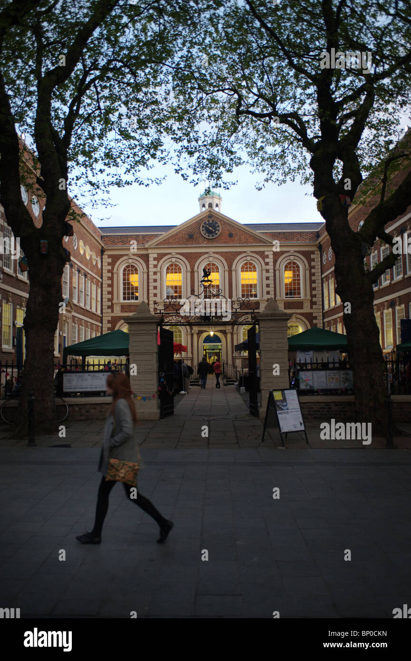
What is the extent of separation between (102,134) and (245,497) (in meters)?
10.4

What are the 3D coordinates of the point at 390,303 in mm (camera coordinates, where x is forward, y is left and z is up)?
(25812, -9624, 1400)

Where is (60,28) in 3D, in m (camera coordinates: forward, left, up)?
(11.56, 3.38, 7.04)

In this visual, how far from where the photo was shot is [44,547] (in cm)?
471

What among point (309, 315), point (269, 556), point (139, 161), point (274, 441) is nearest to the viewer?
point (269, 556)

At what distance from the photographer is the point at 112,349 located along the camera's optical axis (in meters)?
16.4

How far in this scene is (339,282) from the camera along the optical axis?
38.3 ft

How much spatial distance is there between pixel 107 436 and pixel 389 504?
3.58 m

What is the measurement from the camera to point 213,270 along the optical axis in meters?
39.1

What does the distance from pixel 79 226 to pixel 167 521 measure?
3208 cm

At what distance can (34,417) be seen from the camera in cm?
1139

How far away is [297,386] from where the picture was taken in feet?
46.1

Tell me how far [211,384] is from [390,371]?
1472 centimetres

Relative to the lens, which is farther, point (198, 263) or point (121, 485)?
point (198, 263)

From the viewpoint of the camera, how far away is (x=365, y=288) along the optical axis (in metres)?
11.4

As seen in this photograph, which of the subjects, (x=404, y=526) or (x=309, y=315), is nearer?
(x=404, y=526)

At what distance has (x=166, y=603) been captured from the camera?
3.58m

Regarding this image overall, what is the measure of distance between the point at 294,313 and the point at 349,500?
3304 cm

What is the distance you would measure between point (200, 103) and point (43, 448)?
9765 mm

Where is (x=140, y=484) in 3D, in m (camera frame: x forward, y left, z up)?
(7.07, 0.93, -2.20)

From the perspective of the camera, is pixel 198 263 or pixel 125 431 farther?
pixel 198 263

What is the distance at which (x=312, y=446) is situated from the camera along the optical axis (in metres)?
10.0
